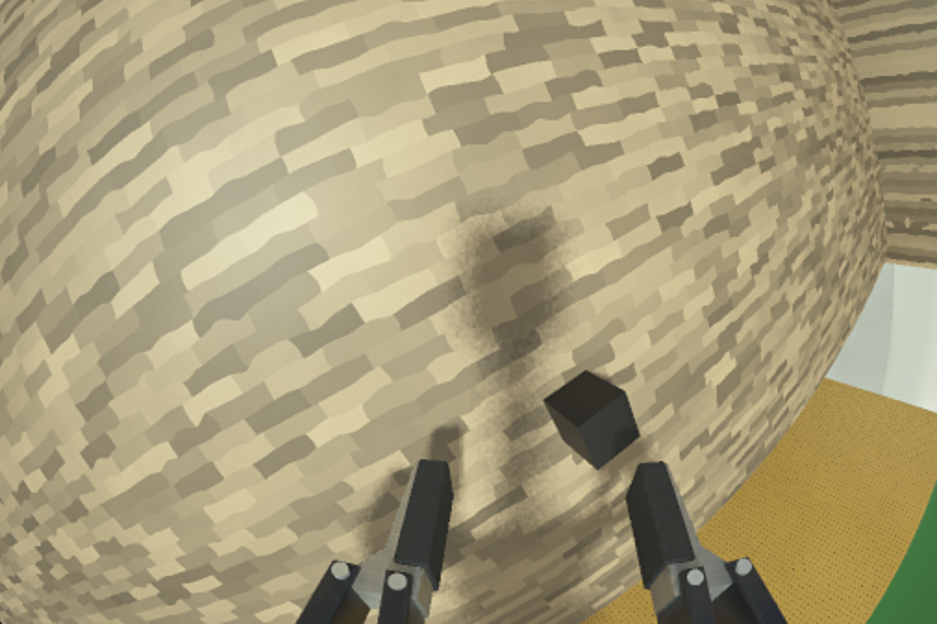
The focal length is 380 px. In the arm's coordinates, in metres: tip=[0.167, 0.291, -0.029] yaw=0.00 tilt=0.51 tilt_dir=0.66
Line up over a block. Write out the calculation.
Block: at (593, 417)
Where the gripper would land: (494, 426)
Offset right in the image: about 0.029 m
Offset up in the image: about 0.012 m
Image right, in the arm's axes = (cos(yaw), sin(yaw)) = (cos(0.00), sin(0.00)) = (1.000, 0.000)
Image up, in the arm's axes = (-sin(yaw), cos(yaw)) = (0.000, 1.000)
Move = offset right * image right + offset up * image up = 0.029 * (1.000, 0.000) + 0.012 * (0.000, 1.000) = (0.029, 0.012) m
New position = tip + move = (0.167, 0.291) + (0.029, 0.012) = (0.196, 0.303) m
Length of the move = sqrt(0.029^2 + 0.012^2) = 0.031 m
Lined up before moving (within 0.02 m)? 0.031 >= 0.02, so no
